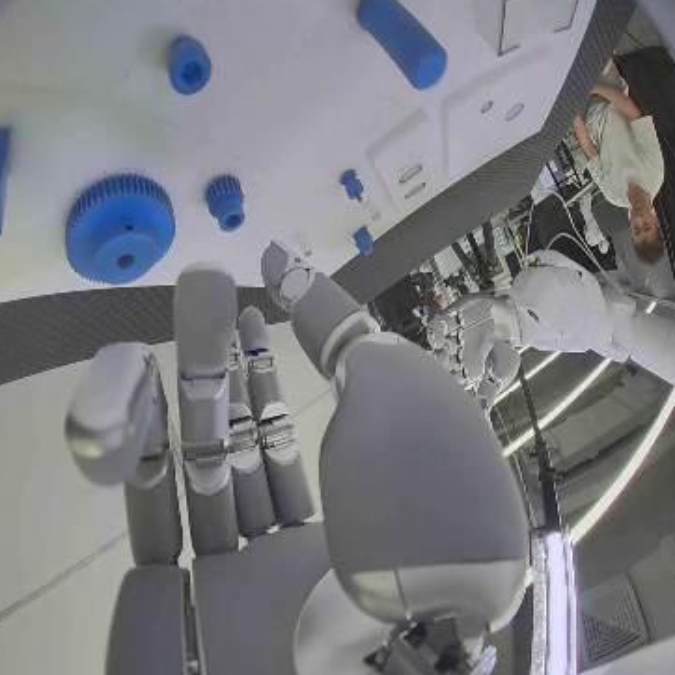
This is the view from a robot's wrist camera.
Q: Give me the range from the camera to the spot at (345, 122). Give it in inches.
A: 5.6
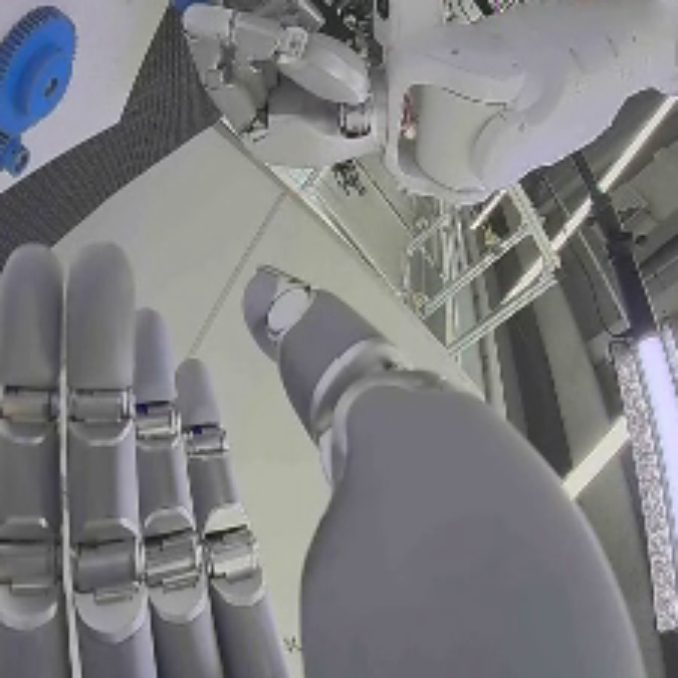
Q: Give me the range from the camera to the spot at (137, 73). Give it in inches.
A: 11.8
